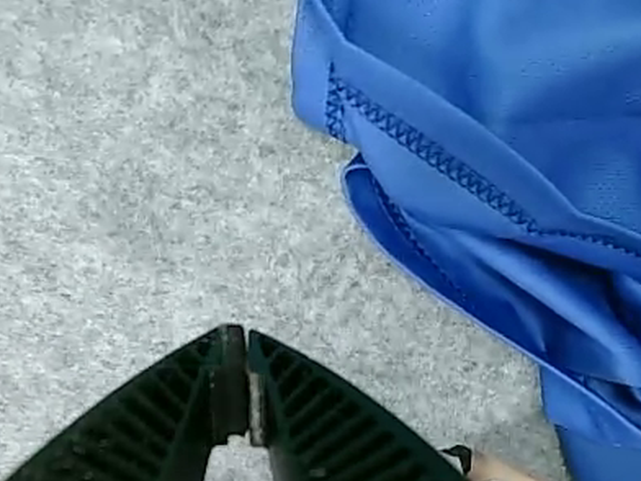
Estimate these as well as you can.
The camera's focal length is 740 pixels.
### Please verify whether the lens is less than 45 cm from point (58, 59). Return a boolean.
true

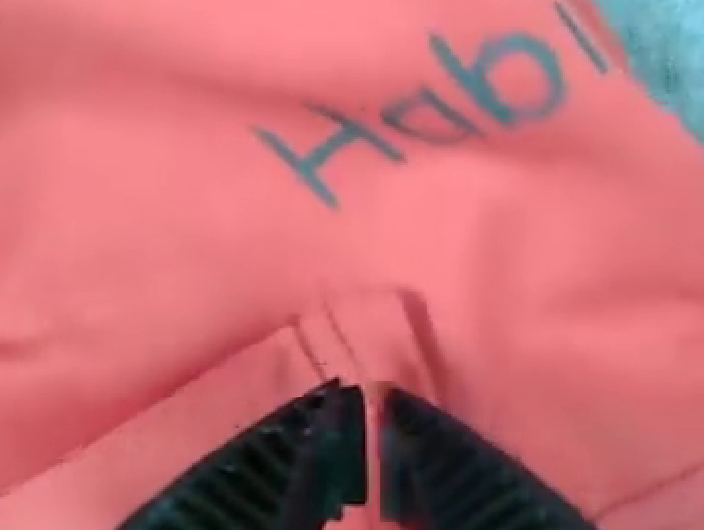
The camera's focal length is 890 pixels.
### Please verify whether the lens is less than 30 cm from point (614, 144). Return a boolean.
true

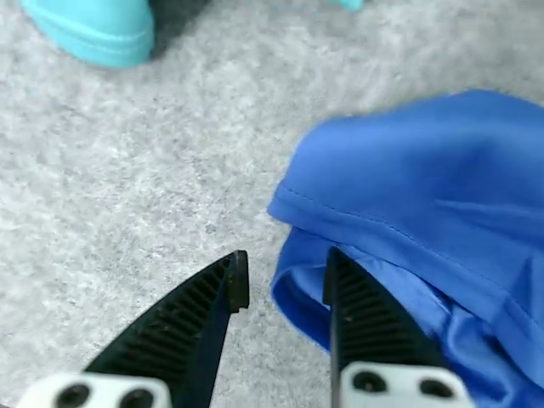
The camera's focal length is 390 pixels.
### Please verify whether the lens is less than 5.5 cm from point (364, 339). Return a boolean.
false

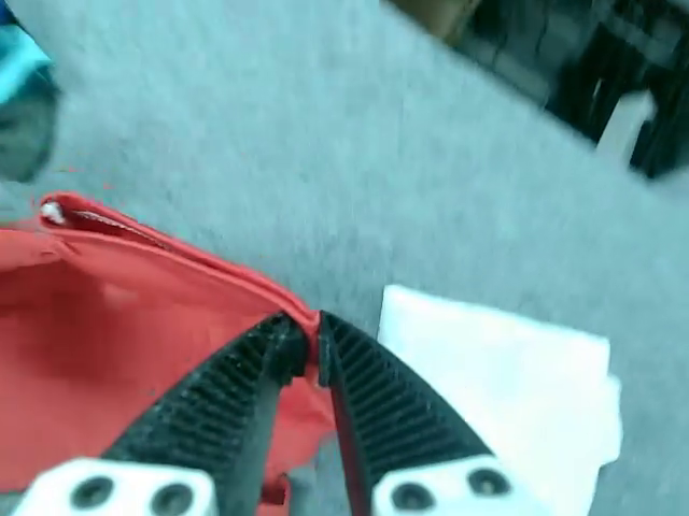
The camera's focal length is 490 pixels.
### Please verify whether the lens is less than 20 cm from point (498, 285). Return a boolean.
false

